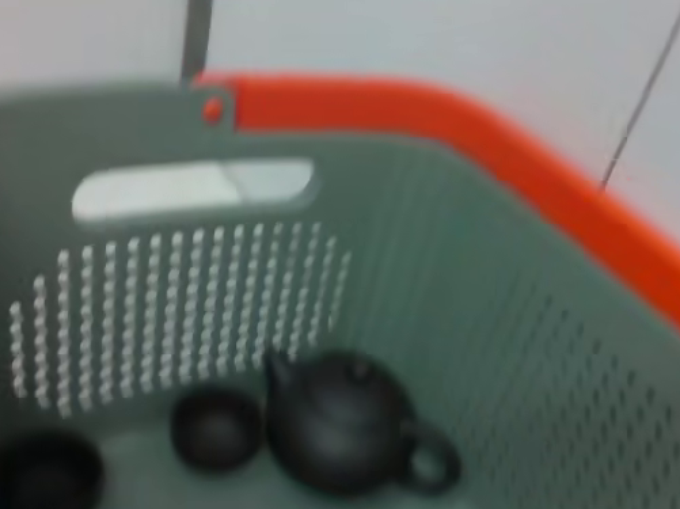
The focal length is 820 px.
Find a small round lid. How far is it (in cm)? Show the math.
Location: (216, 428)
Edge pixels: (171, 428), (261, 428)
Span in the image = 261 - 171 = 90 px
Actual span ≈ 4.6 cm
Depth = focal length × actual span / span in the image = 820 × 4.6 / 90 = 41.9 cm
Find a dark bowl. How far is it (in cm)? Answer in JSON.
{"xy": [41, 479], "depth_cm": 38.5}
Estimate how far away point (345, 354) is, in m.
0.432
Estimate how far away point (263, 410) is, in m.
0.448
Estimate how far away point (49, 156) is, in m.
0.314
